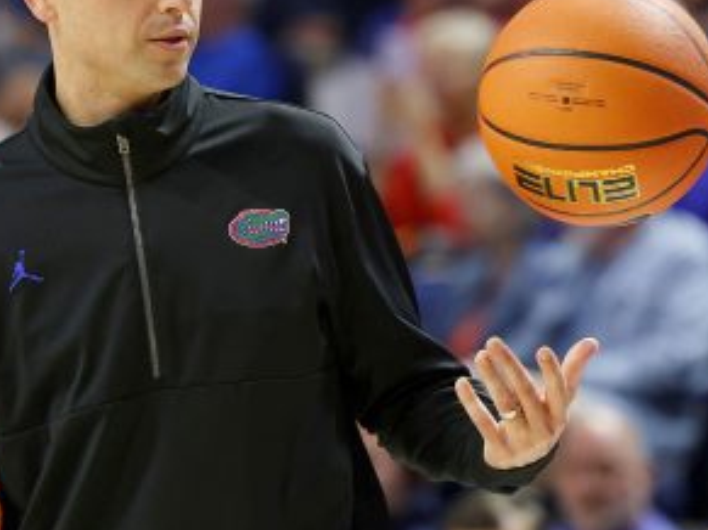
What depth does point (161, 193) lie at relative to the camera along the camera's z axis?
671cm

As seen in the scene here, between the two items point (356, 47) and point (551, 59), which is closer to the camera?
point (551, 59)

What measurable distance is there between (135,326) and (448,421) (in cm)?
44

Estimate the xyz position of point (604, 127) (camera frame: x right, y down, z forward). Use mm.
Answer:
(341, -187, 6855)

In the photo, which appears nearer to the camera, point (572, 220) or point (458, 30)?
point (572, 220)

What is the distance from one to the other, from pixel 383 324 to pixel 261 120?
35 cm

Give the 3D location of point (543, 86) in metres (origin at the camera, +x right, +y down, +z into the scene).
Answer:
(0.26, -0.25, 6.97)

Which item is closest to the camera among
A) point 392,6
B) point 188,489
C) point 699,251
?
point 188,489

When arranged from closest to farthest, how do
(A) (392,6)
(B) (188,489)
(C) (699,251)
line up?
(B) (188,489) → (C) (699,251) → (A) (392,6)

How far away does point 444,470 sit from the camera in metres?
6.66

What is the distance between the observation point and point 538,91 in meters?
6.98

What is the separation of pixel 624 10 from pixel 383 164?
1178cm

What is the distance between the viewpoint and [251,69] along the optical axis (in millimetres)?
19868

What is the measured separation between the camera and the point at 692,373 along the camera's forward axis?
15.1m

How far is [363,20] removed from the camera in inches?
873

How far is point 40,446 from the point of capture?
21.9 feet

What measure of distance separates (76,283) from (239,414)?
0.97 feet

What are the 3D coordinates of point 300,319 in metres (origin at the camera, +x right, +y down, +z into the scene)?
(-0.07, 0.07, 6.63)

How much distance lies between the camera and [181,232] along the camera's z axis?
262 inches

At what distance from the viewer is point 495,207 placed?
15961mm

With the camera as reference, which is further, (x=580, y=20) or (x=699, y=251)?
(x=699, y=251)

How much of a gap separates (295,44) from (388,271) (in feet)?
48.3

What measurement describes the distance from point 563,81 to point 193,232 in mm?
603
